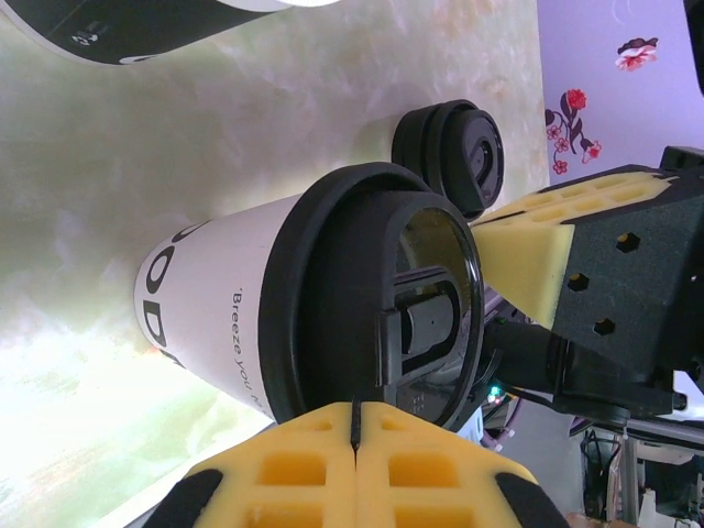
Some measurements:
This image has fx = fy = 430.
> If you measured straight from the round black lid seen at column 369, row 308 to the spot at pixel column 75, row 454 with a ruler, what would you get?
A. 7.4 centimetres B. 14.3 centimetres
B
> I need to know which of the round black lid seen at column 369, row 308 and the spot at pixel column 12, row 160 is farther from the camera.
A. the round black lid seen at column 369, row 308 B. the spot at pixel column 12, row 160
B
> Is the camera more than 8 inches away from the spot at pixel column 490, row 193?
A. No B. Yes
B
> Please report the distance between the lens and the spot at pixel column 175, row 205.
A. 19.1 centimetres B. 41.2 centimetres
A
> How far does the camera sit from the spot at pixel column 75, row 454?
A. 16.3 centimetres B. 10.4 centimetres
A
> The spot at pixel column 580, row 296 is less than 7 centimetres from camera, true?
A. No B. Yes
A
